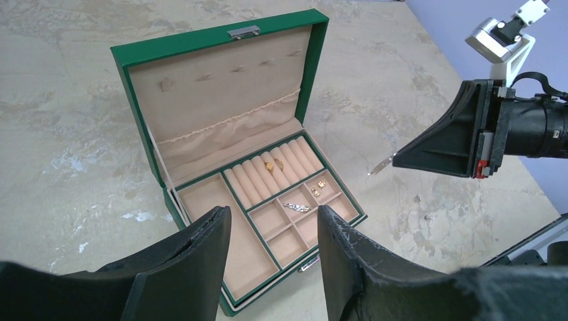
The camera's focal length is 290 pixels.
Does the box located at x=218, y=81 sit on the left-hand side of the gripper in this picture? Yes
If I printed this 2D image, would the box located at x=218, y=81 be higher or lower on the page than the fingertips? Higher
